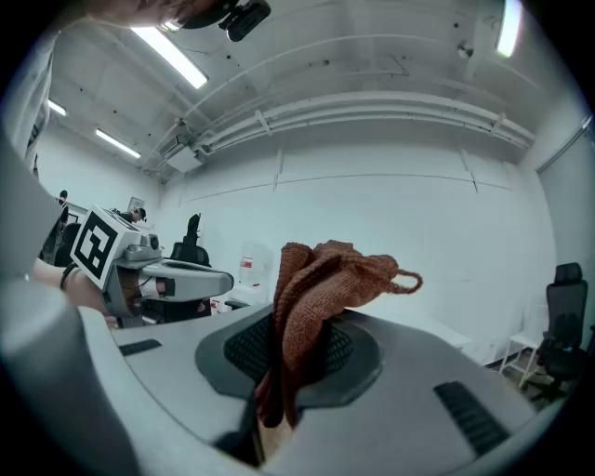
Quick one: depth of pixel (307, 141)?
~1.85 m
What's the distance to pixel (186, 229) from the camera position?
~2.36 m
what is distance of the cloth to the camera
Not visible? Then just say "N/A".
~0.07 m
